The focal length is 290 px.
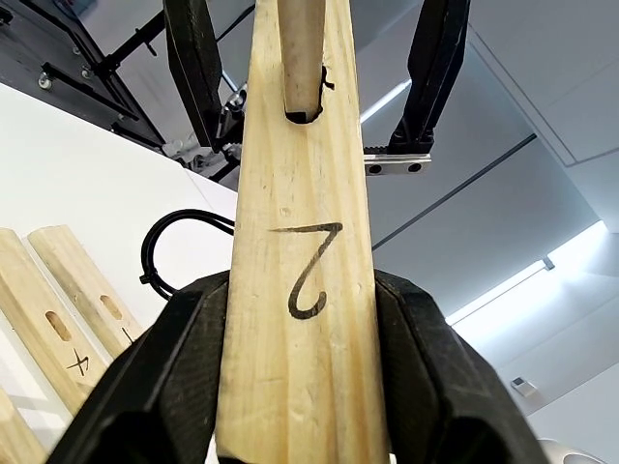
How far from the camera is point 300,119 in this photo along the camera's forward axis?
0.099 meters

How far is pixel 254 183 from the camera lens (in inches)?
3.65

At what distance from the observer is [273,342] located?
74mm

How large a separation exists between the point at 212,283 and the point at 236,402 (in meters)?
0.029

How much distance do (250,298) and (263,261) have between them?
0.011m

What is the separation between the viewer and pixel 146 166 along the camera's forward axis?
0.643 m

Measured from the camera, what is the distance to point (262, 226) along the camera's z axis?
0.087 m

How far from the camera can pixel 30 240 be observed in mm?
304

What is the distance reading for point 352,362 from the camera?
7.2cm

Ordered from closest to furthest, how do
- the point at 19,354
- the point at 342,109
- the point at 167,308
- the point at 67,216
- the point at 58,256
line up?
1. the point at 167,308
2. the point at 342,109
3. the point at 19,354
4. the point at 58,256
5. the point at 67,216

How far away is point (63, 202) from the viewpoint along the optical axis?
1.241ft

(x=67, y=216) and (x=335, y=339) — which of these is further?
(x=67, y=216)

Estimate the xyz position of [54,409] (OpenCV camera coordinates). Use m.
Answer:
(-0.205, 0.126, 0.234)

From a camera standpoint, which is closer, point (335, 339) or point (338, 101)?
point (335, 339)

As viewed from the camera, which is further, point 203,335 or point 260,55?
point 260,55

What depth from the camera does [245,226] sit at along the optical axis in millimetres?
88

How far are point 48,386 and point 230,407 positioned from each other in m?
0.270

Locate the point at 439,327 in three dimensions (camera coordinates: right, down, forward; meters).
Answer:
(0.027, 0.016, 0.062)

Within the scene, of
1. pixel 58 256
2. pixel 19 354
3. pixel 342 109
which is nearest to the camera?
pixel 342 109

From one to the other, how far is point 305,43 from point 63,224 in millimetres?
368

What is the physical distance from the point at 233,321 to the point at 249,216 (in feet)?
0.104

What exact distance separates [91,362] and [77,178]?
30.7 cm

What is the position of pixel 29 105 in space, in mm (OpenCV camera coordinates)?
(-418, -220, 432)
